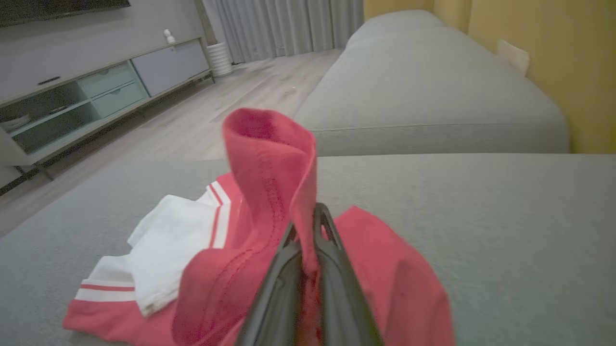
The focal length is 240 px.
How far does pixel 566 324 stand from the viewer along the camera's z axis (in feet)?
0.415

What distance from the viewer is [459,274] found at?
161 millimetres

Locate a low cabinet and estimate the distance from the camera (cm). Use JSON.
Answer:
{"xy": [96, 91], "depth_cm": 167.0}

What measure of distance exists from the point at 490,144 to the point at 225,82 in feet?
9.517

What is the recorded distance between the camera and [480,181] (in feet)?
0.781

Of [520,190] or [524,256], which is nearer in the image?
[524,256]

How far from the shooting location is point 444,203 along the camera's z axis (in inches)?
8.55

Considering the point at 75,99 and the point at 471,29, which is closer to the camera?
the point at 471,29

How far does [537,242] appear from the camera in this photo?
0.557 ft

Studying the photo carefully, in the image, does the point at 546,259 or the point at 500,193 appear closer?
the point at 546,259

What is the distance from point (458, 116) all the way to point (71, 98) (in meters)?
2.362

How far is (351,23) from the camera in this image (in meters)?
3.028

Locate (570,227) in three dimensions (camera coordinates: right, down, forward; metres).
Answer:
(0.204, 0.027, 0.175)

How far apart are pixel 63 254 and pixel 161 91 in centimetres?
239.4

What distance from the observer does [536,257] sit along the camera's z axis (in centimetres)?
16.0

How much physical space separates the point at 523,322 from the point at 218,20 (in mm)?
4197

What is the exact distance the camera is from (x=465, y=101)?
0.445 meters

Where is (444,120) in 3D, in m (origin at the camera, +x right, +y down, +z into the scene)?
(0.250, -0.133, 0.431)
